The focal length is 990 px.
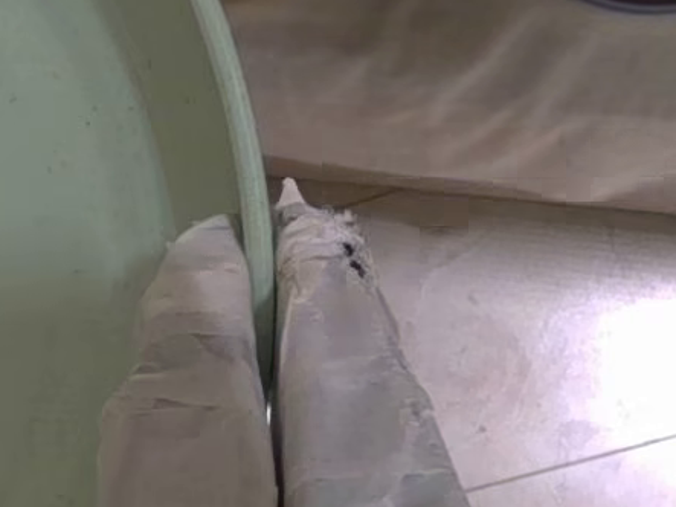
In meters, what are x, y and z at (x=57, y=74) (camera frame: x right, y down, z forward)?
(-0.043, -0.028, 0.147)

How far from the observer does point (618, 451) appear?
1.04m

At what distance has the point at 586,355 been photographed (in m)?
1.05

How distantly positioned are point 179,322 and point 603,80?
22.19 inches

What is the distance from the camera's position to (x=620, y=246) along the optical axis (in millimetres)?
1058

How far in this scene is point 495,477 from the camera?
1.04 meters

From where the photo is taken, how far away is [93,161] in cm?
14.8

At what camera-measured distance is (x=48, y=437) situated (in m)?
0.16

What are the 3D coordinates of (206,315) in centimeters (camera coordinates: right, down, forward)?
(-1.5, 0.7, 10.7)

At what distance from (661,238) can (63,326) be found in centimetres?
97.2

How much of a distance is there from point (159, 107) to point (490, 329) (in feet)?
3.09

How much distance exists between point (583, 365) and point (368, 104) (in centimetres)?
49.8

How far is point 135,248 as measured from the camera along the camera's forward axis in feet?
0.49

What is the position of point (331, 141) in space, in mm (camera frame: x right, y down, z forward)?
(-7, -81, 723)

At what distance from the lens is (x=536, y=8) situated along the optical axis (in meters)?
0.61

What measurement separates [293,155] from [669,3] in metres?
0.28

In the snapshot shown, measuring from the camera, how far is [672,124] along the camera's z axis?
659 mm
